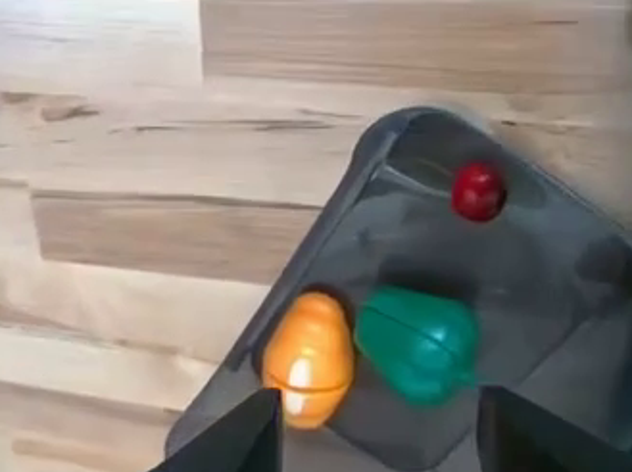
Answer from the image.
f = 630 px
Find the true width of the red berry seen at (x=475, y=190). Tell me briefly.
Maybe 2.1 centimetres.

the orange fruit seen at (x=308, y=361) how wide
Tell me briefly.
Roughly 4.3 centimetres.

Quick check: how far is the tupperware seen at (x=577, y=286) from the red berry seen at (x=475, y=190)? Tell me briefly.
approx 7.3 centimetres

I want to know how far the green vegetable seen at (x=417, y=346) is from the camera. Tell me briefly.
About 26.5 centimetres.

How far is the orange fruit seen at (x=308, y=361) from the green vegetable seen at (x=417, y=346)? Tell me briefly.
About 5.5 centimetres.

